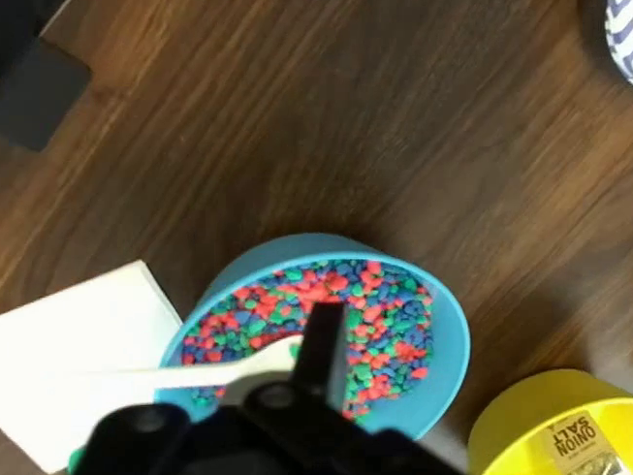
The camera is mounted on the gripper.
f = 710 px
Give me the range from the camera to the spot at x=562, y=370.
About 0.528m.
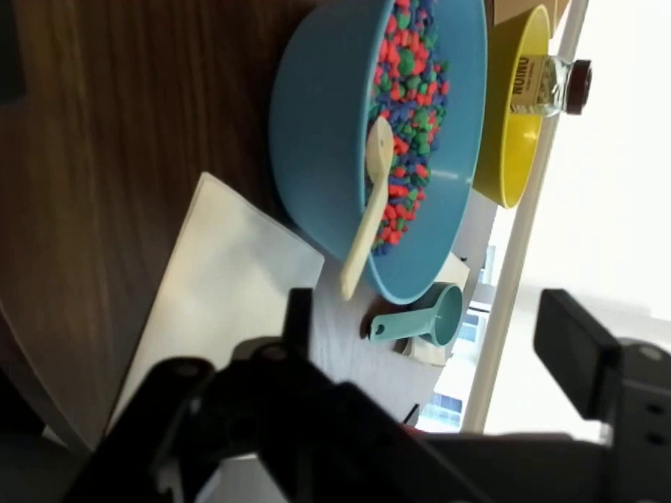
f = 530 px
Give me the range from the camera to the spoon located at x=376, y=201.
About 0.214m.
